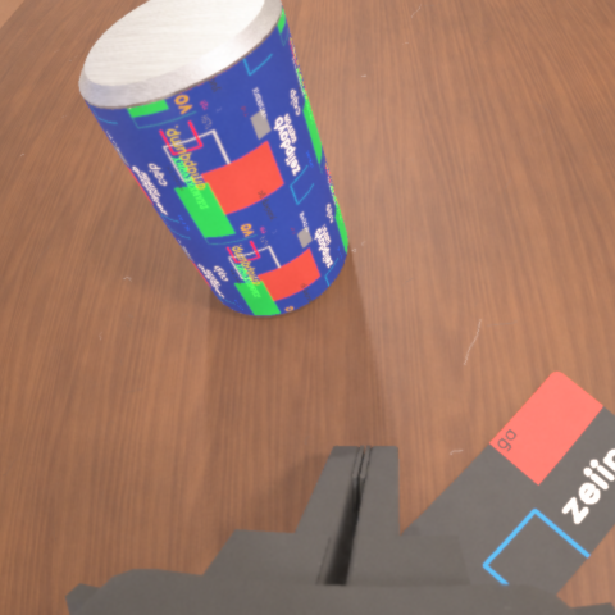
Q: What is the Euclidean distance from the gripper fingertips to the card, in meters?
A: approx. 0.062 m
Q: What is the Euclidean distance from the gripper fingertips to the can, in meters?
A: approx. 0.111 m
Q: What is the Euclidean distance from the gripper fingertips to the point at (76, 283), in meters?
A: approx. 0.189 m
